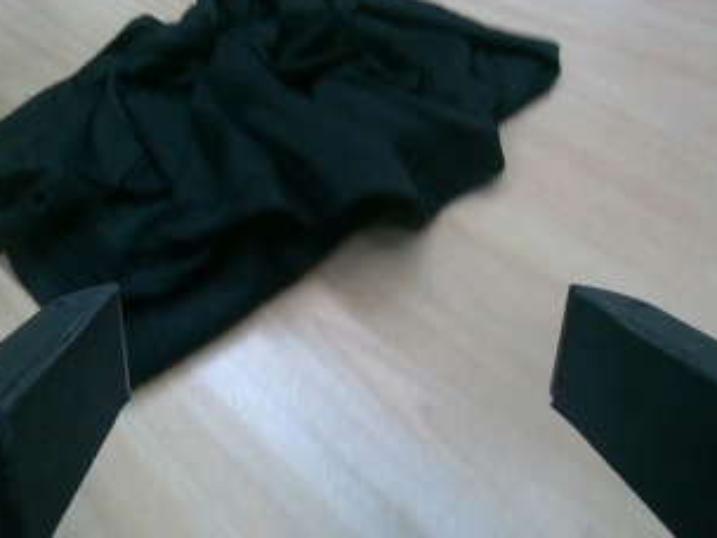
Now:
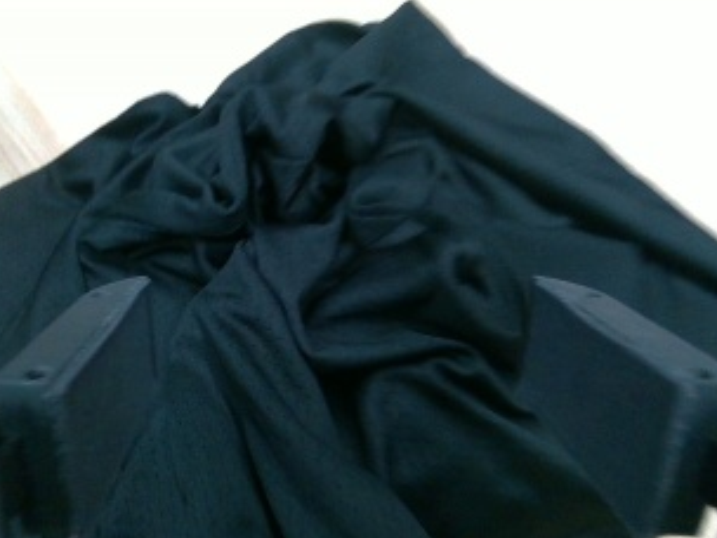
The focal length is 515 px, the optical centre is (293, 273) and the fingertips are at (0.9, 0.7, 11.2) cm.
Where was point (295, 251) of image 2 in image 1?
[256, 31]
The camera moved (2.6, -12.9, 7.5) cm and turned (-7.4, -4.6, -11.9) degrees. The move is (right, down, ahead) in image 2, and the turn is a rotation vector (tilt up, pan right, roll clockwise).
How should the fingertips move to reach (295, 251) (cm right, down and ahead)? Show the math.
Same point in image 1: (256, 31)
Lens distortion: small
Without the rotation = (256, 31) rotated by (7.4, 4.6, 11.9) degrees = (358, -54)
Parallax in y = -54 - 251 = -305 px
Pixels from centre = -54 - 273 = -327 px
Depth = (focal length × move down - pixels from centre × move ahead) / parallax = (515 × (-12.9) - (-327) × 7.5) / (-305) = (-6643.5 - (-2452.5)) / (-305) = -4191 / (-305) = 13.7 cm
Right of the camera = (x - centre x) × depth / focal length = (295 - 293) × 13.7 / 515 = 0.1 cm
Down from the camera = (y - centre y) × depth / focal length = (251 - 273) × 13.7 / 515 = -0.6 cm
Offset = (right, down, depth) - fingertips = (0.1, -0.6, 13.7) - (0.9, 0.7, 11.2) = (-0.8, -1.3, 2.5) cm
Would closing now pinch that exact spot? no
